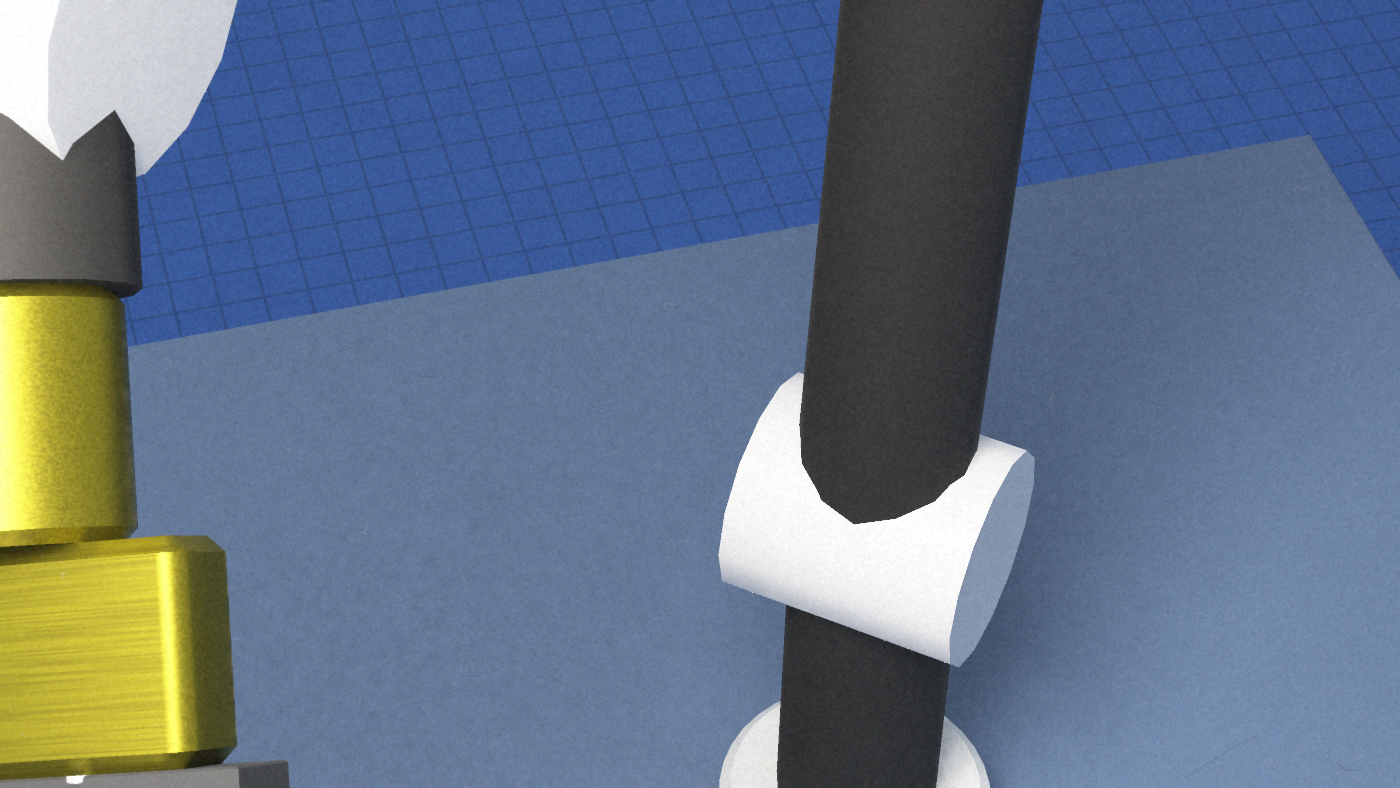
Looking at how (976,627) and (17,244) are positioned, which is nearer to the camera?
(17,244)

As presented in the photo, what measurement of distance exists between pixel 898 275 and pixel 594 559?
354 millimetres

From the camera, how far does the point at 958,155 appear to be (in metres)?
0.928

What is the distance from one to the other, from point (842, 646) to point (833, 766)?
6.4 cm

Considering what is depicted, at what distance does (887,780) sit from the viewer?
43.96 inches

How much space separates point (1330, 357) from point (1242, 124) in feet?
4.358

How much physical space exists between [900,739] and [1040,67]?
1.673 metres

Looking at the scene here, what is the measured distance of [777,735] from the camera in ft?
3.862

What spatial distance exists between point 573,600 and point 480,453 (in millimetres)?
88

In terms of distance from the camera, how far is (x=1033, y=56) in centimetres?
93.0

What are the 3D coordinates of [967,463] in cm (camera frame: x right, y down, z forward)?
(8.4, 2.2, 102.4)

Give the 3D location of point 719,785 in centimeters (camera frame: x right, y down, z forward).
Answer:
(0.7, 14.1, 116.6)

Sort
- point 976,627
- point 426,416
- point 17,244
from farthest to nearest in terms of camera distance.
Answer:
point 426,416 > point 976,627 > point 17,244

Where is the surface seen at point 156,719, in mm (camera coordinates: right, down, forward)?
(-106, 63, 632)

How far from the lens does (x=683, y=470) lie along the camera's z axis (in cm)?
131.6

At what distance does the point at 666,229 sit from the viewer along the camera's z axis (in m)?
2.567

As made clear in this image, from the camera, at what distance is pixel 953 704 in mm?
1233

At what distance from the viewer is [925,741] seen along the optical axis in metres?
1.114

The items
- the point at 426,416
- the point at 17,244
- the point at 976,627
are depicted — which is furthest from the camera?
the point at 426,416

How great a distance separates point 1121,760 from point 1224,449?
0.560 feet

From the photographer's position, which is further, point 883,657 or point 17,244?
point 883,657

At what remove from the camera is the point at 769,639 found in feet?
4.115
